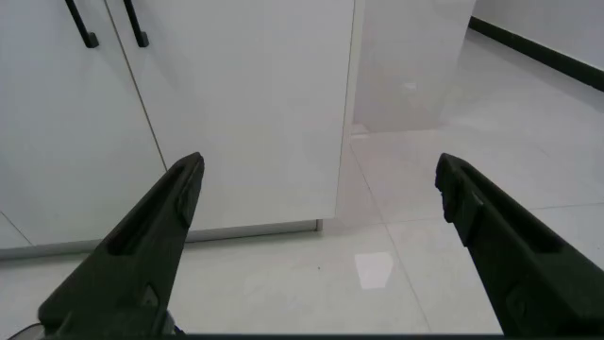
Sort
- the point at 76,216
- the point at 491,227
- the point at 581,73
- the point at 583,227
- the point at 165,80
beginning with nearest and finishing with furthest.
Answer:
the point at 491,227, the point at 165,80, the point at 76,216, the point at 583,227, the point at 581,73

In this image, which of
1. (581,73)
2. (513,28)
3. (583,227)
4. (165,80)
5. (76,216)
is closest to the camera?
(165,80)

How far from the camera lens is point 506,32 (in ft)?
5.932

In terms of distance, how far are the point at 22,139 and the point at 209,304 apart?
52.9 centimetres

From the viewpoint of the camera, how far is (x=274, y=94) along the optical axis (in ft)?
1.917

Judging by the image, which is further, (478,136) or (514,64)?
(514,64)

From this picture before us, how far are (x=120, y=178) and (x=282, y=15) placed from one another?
1.586ft

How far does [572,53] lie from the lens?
147.1 cm

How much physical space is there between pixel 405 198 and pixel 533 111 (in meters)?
0.853

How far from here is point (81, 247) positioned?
86.2 cm

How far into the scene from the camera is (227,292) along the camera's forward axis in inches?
30.54

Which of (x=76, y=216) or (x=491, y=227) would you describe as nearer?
(x=491, y=227)

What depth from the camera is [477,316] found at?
2.284 feet

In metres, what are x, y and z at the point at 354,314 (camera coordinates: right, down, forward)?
(0.135, 0.340, 0.724)

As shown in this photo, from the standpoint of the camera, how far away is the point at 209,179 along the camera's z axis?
2.287ft

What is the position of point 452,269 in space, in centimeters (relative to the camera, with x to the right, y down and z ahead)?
(40.6, 25.8, 79.3)

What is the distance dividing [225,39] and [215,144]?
0.218 metres

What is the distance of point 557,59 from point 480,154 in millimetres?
932

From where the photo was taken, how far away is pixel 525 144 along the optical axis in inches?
46.23

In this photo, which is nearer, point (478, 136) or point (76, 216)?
point (76, 216)

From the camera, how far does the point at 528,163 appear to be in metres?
1.092

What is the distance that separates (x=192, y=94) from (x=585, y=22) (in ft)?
5.988

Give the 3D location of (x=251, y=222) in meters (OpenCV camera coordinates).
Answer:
(-0.120, 0.135, 0.803)
